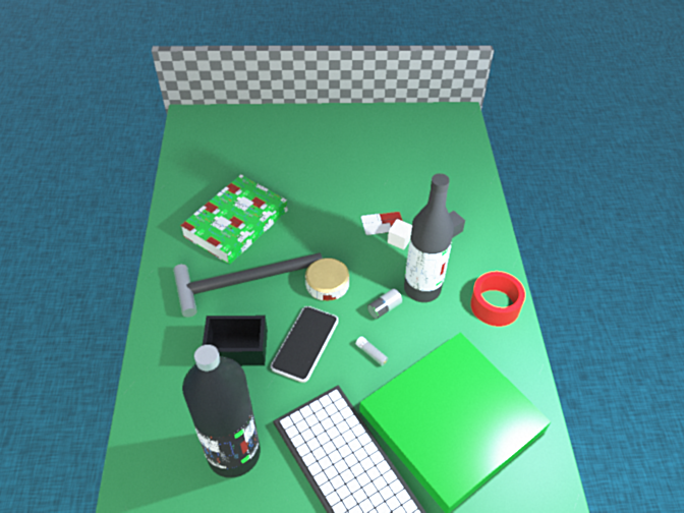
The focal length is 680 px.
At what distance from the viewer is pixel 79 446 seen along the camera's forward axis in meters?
1.836

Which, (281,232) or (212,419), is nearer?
(212,419)

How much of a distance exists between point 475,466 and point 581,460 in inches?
33.89

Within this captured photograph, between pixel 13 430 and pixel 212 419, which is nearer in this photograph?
pixel 212 419

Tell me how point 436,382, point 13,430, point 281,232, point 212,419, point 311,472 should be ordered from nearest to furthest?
point 212,419 → point 311,472 → point 436,382 → point 281,232 → point 13,430

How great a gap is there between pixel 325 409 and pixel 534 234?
137.5cm

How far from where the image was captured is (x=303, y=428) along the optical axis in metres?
1.153

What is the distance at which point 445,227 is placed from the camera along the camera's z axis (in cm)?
118.7

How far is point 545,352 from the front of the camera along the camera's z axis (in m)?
1.267

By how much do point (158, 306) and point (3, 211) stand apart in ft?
4.331

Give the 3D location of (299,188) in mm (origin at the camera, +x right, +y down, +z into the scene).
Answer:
(-94, -151, 1533)

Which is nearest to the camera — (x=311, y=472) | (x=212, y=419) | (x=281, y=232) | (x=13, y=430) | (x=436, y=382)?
(x=212, y=419)

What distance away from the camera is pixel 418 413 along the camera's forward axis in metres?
1.150

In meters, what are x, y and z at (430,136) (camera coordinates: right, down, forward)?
(0.214, -0.291, 1.649)

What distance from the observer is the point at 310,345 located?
4.153 ft

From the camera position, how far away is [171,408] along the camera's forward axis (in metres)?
1.195

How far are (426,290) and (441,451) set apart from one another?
0.321 metres

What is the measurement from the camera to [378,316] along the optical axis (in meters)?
1.293

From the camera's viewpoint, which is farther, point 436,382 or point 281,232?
point 281,232

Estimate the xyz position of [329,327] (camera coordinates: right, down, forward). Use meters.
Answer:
(-0.024, 0.134, 1.291)

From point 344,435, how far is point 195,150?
2.607 ft

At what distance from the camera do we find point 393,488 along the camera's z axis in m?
1.088

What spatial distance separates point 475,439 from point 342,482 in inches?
9.07
